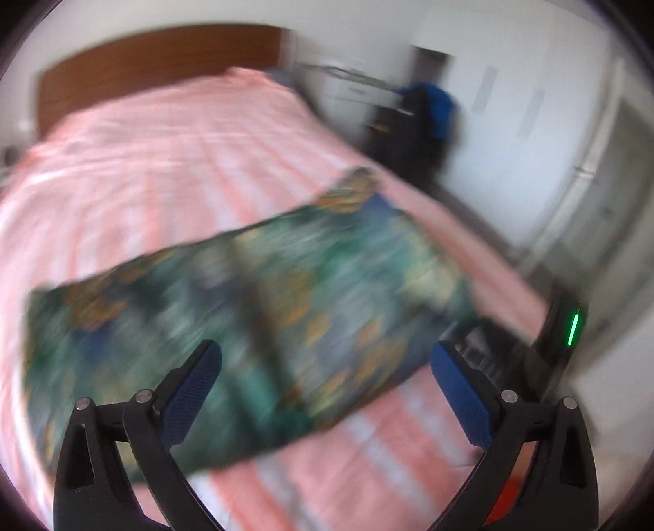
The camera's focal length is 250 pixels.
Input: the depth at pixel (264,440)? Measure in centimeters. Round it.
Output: 21 cm
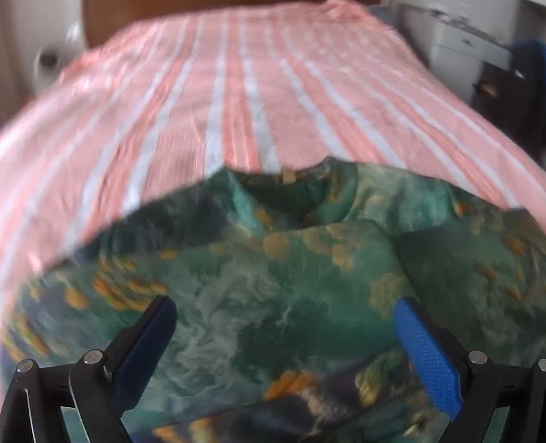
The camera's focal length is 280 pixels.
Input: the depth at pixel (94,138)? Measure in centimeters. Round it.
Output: 46 cm
